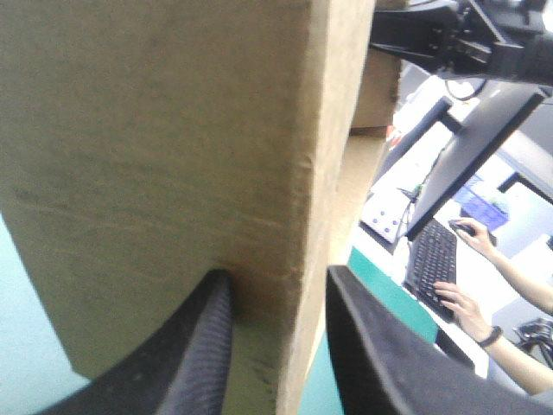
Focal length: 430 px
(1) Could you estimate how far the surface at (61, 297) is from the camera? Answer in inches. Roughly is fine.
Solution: 6 inches
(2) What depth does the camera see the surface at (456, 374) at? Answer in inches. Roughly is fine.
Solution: 3 inches
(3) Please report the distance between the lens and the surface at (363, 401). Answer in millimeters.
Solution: 78 millimeters
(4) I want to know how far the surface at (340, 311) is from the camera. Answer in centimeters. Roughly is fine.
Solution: 10 centimeters
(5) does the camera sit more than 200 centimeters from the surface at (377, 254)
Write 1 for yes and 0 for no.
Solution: 0
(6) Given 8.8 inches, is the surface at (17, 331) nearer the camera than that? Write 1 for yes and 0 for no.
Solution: 0
